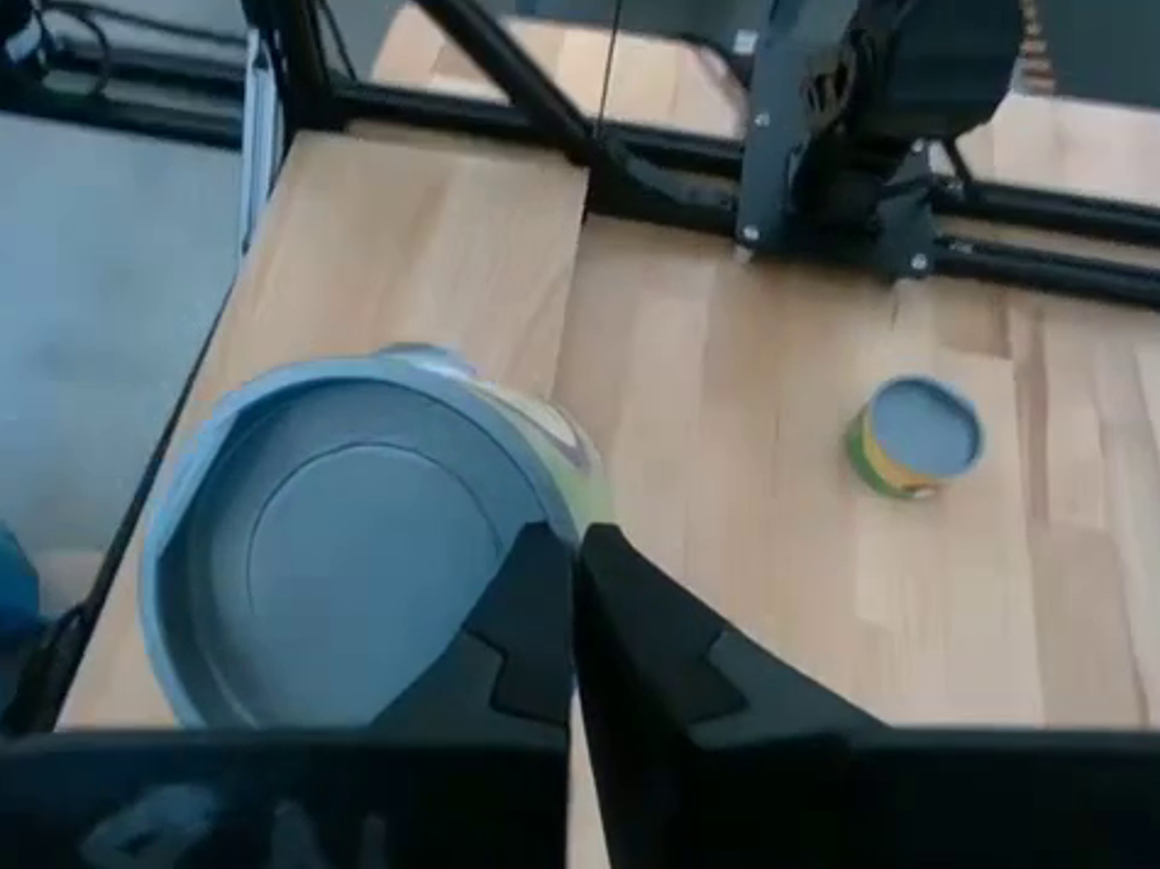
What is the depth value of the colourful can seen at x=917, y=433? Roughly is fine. 438 millimeters
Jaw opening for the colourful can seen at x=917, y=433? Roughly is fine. 72 millimeters
